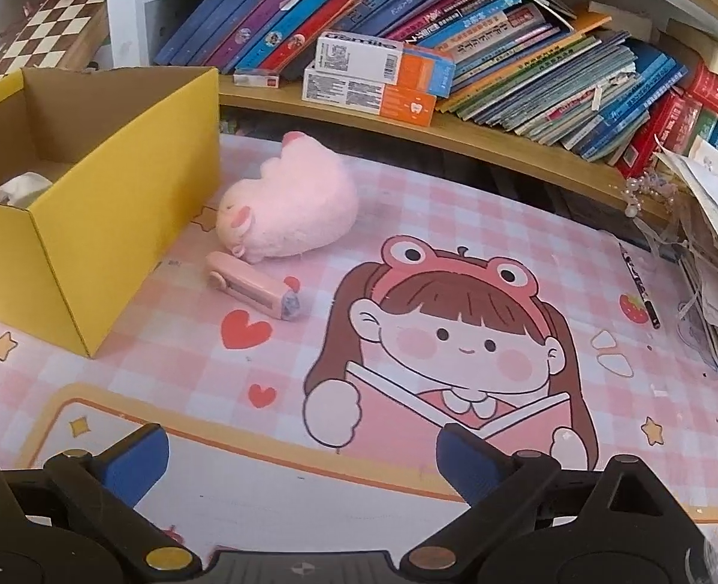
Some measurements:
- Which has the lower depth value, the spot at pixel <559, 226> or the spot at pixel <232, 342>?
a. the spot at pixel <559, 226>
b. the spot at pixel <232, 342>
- b.
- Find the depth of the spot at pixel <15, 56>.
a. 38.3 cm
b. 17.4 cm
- a.
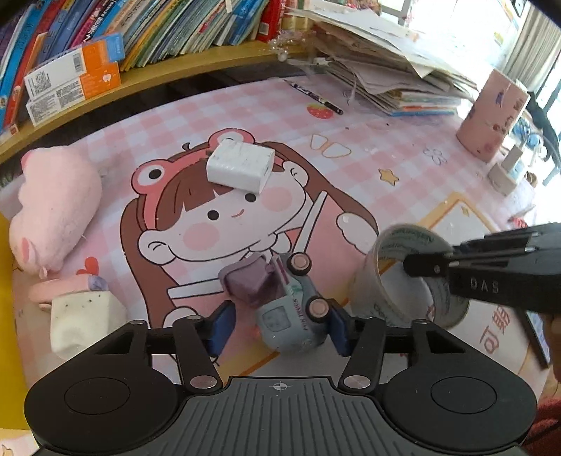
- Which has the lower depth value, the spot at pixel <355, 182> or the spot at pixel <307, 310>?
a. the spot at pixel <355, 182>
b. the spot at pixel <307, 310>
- b.
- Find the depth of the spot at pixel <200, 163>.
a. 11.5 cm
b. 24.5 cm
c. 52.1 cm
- b.
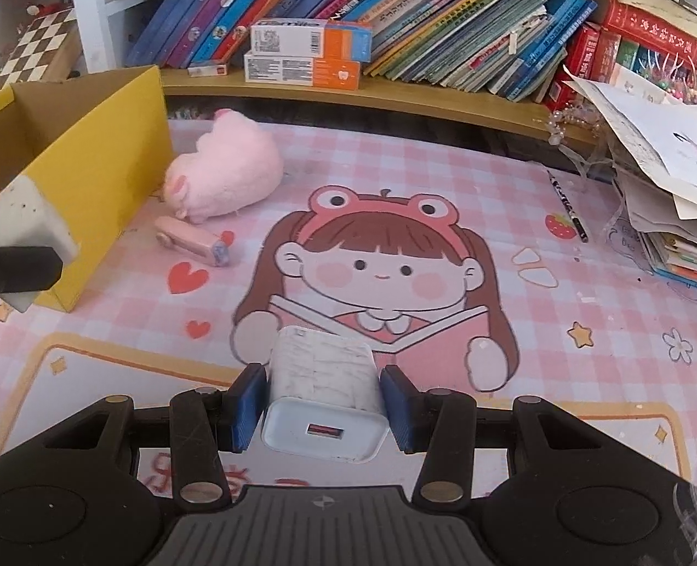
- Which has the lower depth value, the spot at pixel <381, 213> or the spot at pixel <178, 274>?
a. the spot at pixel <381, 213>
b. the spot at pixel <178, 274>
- b.
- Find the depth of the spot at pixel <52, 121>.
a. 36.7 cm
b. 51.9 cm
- a.
